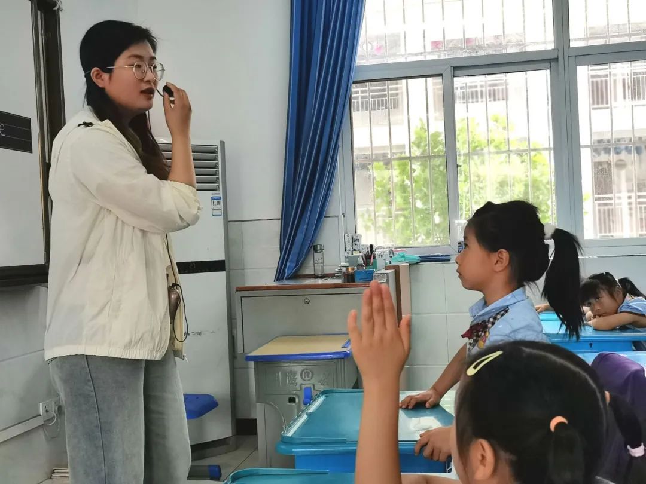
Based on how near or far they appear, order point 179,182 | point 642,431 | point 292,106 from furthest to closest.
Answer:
point 292,106
point 179,182
point 642,431

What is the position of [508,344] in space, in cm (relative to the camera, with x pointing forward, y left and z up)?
(87, -26, -14)

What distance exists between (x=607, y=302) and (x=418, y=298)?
45.5 inches

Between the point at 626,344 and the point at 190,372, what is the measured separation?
233 cm

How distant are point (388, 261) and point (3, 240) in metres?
2.08

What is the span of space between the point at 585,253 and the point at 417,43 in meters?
1.74

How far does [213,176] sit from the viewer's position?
372cm

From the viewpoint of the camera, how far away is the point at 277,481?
1.07 m

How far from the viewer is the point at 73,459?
4.50 ft

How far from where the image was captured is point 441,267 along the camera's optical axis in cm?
394

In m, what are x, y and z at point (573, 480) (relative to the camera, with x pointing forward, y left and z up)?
(0.74, -0.30, -0.28)

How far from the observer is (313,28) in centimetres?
396

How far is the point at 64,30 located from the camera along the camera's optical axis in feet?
10.6

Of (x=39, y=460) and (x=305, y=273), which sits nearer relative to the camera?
(x=39, y=460)

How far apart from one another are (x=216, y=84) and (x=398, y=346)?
3.56 m

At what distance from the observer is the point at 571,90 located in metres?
3.97

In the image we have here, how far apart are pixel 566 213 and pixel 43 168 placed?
10.0ft

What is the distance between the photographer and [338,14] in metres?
3.91

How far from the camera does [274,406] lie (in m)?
2.75

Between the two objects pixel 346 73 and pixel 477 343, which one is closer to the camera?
pixel 477 343

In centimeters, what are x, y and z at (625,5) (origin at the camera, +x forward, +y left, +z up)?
(392, -189, 149)

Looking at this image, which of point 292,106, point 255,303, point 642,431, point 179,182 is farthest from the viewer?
point 292,106

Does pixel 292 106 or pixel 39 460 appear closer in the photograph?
pixel 39 460
